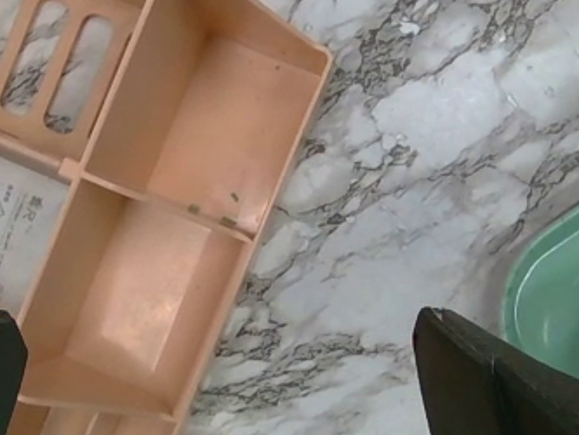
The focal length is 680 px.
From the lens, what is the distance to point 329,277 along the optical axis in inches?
12.37

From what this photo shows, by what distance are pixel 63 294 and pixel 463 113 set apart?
19.2 centimetres

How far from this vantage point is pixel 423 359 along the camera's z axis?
146mm

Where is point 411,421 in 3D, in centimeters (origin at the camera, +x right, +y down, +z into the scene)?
(5.5, 9.3, 31.0)

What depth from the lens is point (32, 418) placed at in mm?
293

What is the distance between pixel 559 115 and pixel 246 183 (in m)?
0.144

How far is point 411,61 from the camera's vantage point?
1.041 feet

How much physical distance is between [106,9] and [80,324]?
14.8 centimetres

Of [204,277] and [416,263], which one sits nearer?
[204,277]

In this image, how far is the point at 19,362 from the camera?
0.474 ft

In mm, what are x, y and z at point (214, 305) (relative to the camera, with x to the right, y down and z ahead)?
(-32, 37, 287)

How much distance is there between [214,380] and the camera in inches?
12.36

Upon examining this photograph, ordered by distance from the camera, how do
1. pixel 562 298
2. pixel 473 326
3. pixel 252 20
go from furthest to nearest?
pixel 562 298 → pixel 252 20 → pixel 473 326

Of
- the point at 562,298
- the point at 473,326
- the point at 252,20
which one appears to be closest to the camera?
the point at 473,326

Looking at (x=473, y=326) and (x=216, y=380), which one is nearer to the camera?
(x=473, y=326)

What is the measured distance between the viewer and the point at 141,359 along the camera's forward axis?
291 mm

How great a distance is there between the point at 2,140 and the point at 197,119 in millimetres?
104

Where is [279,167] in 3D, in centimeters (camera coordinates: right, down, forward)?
(-0.5, -2.3, 31.5)

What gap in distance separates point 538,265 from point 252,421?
147mm

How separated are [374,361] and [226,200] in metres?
0.100

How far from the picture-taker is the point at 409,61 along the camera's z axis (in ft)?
1.041

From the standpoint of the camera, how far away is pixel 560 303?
0.307 meters

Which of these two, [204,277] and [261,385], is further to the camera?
[261,385]
